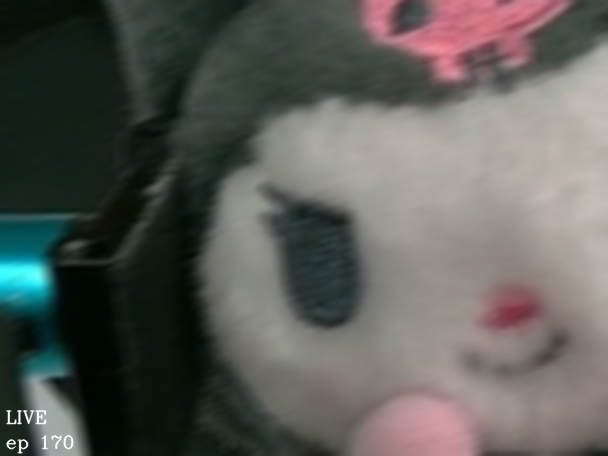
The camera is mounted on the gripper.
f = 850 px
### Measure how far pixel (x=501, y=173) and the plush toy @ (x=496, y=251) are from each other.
roughly 0.7 centimeters

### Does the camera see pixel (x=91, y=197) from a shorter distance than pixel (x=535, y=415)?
No.

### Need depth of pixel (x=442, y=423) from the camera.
Pixel (x=442, y=423) sits about 7.4 centimeters away.

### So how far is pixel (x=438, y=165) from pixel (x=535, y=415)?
approx 2.4 centimeters

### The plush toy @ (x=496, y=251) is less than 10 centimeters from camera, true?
Yes.

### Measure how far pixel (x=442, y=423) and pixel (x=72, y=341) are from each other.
Looks like 3.5 centimeters.

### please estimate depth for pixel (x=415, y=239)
Roughly 7.7 centimeters.

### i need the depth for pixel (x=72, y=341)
8.2 centimeters or so.

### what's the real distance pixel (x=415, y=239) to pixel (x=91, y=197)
The distance is about 28.8 centimeters.

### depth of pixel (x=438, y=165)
Approximately 7.6 centimeters.

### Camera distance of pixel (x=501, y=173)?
Roughly 7.5 centimeters.

